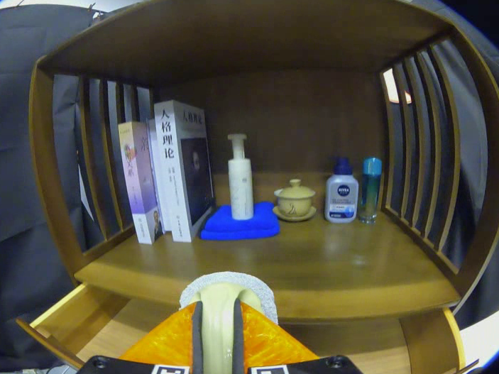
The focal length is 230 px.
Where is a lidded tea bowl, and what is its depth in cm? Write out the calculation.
Position in the image: (294, 200)
Opposite edges: (276, 200), (313, 200)
Span in pixels = 313 - 276 = 37 px
Real span ≈ 7.0 cm
Depth = focal length · real span / span in pixels = 230 · 7.0 / 37 = 43.5 cm
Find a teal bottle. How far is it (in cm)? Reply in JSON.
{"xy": [370, 189], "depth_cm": 36.8}
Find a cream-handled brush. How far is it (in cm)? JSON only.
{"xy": [218, 316], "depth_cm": 11.7}
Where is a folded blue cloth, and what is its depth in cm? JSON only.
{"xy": [240, 224], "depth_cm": 39.1}
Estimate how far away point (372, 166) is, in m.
0.348
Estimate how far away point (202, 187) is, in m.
0.444
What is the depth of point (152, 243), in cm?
39.3
